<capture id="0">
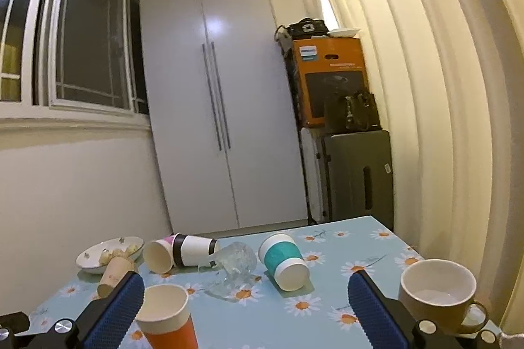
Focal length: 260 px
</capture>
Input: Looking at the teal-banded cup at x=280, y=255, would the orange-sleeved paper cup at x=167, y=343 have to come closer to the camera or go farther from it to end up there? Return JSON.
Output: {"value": "farther"}
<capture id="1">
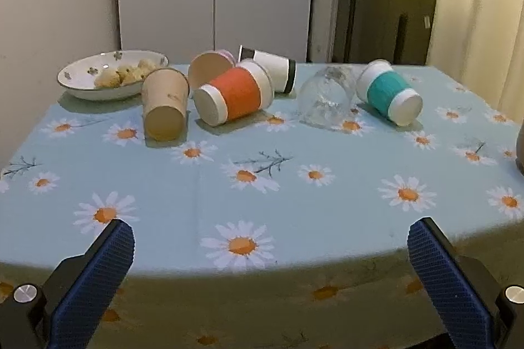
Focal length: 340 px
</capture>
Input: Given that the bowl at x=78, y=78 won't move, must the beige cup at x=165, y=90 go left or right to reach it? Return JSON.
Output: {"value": "left"}
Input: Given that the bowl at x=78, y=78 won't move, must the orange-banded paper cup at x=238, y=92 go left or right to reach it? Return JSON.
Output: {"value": "left"}
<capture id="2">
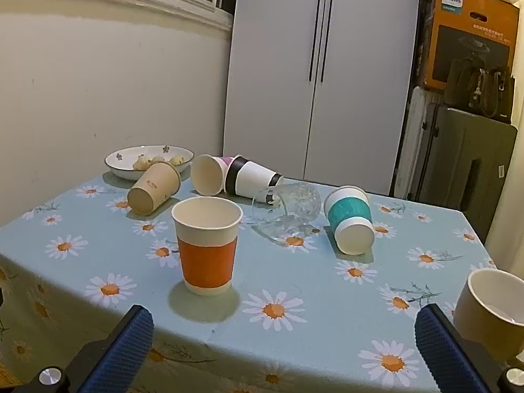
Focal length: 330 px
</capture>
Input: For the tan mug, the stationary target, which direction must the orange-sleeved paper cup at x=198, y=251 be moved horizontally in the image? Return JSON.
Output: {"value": "right"}
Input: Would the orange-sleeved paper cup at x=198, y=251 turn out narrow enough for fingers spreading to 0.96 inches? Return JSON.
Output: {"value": false}
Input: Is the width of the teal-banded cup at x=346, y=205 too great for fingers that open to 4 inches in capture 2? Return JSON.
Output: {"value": false}
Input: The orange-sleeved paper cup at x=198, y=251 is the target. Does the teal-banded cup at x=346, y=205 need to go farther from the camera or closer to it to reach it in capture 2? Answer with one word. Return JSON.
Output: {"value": "closer"}
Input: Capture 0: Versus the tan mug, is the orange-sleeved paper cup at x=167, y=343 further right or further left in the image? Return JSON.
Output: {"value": "left"}
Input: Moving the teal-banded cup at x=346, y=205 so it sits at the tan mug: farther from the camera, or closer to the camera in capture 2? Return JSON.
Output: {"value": "closer"}
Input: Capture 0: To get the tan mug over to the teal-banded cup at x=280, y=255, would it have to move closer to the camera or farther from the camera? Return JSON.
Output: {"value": "farther"}
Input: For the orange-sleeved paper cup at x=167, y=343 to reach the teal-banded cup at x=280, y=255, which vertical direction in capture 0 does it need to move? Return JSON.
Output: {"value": "up"}
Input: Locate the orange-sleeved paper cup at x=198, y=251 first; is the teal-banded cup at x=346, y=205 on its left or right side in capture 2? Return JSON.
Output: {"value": "right"}
